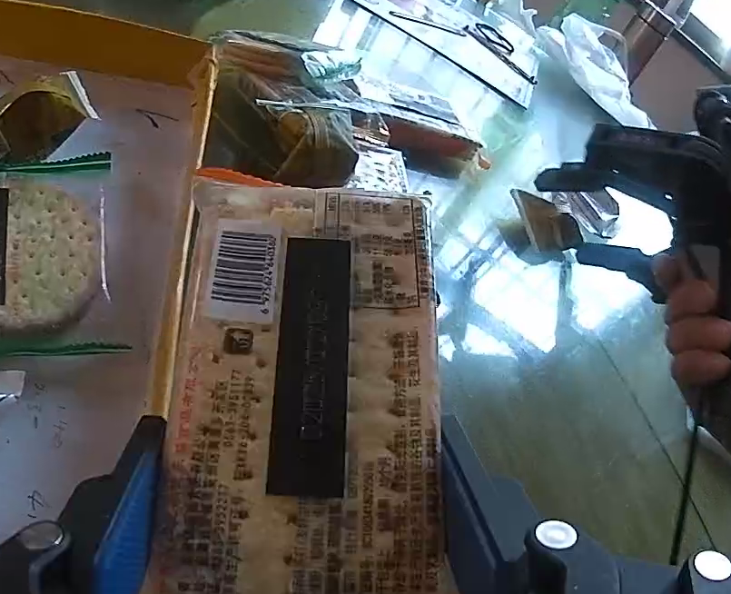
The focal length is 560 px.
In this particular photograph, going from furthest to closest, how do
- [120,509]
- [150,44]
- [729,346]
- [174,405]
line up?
1. [150,44]
2. [729,346]
3. [174,405]
4. [120,509]

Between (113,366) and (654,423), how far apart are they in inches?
14.48

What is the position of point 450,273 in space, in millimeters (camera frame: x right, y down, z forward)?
(55, -15, 357)

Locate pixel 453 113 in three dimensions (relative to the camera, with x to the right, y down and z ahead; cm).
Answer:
(6.8, -13.6, 40.3)

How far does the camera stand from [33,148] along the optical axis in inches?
8.31

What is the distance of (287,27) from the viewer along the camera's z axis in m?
0.431

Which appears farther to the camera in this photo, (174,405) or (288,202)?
(288,202)

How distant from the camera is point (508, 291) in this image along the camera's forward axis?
14.88 inches

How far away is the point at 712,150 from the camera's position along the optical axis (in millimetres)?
244

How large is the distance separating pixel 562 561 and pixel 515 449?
24.4 cm

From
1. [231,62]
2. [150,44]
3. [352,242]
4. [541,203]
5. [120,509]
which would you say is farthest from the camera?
[541,203]

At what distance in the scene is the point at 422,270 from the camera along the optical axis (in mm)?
123

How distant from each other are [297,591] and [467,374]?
0.240 metres

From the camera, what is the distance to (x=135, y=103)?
26.9cm

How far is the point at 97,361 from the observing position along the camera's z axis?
0.183m

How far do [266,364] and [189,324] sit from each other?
1.8 centimetres

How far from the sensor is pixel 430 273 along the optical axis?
123 mm

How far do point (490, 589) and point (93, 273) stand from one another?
0.574 ft

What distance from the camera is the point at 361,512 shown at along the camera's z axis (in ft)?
0.316

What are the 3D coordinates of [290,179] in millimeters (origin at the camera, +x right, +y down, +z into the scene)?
(-35, -56, 260)

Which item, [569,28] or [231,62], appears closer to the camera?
[231,62]

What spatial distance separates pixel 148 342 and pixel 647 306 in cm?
43.3

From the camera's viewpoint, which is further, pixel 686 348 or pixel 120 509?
pixel 686 348
